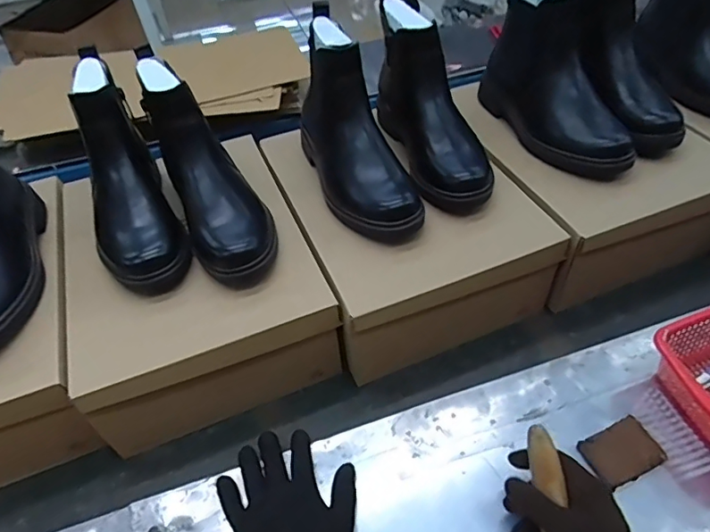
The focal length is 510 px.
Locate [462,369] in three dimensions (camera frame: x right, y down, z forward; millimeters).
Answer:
(126, 123, 603)

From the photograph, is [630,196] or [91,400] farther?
[630,196]

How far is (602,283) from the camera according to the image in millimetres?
632

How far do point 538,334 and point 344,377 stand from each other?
243 millimetres

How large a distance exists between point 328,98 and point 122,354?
0.336m

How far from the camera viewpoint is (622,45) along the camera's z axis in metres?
0.624

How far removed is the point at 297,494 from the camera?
1.547 feet

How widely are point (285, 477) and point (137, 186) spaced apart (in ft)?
1.098

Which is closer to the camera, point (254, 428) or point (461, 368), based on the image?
point (254, 428)

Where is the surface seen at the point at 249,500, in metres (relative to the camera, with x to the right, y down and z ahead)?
(-0.098, 0.219, 0.477)

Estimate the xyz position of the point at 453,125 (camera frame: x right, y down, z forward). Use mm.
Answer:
(115, -164, 597)

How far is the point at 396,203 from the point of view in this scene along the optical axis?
541 mm

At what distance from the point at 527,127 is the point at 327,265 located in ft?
1.064

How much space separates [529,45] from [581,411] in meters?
0.426

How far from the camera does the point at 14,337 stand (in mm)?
506

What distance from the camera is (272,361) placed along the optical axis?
550mm

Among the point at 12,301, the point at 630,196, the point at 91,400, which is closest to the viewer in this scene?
the point at 91,400

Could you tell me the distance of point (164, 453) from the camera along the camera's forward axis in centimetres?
55.0

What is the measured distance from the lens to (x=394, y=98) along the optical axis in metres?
0.631

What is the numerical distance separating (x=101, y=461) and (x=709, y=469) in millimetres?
609

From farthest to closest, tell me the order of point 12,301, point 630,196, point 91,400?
point 630,196, point 12,301, point 91,400

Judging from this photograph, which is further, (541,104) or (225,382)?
(541,104)

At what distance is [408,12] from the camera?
0.586 metres
